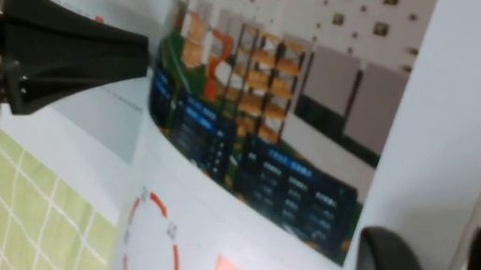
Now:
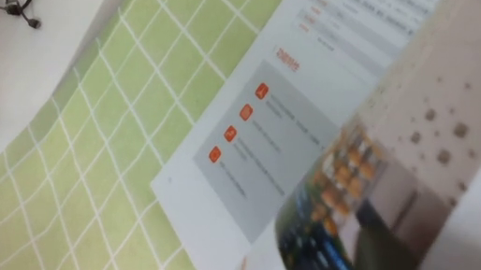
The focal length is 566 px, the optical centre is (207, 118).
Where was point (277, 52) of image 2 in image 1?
out of view
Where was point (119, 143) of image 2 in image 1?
out of view
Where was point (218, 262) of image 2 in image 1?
[47, 142]
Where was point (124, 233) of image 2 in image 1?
out of view
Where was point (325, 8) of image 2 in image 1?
out of view
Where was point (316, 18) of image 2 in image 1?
out of view
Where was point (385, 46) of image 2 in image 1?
out of view
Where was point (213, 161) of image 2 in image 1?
hidden
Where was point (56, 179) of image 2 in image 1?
out of view
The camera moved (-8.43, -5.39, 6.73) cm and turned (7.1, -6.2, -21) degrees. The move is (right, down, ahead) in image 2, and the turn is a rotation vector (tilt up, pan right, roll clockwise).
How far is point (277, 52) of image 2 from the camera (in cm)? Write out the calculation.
Same point in image 1: out of view, so can't triangulate
Depth ≈ 36.1 cm
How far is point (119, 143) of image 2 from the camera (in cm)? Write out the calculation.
Same point in image 1: out of view, so can't triangulate
Depth ≈ 47.4 cm
